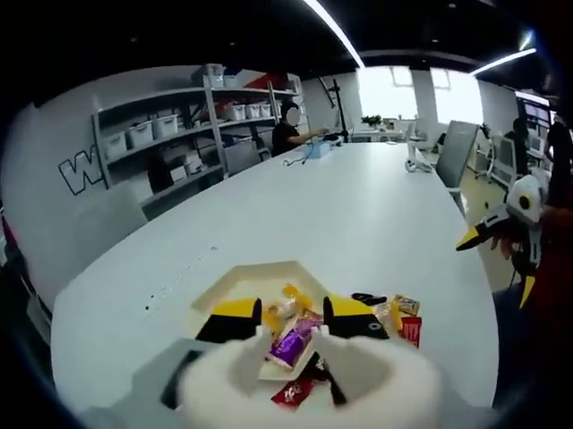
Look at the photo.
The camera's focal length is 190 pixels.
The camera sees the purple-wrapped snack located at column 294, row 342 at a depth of 18.2 cm.
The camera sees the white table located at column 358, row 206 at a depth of 50.4 cm.
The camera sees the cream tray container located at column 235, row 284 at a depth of 30.1 cm.
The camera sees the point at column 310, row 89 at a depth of 475.9 cm.
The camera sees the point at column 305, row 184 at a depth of 75.4 cm.
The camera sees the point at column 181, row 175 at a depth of 207.3 cm.
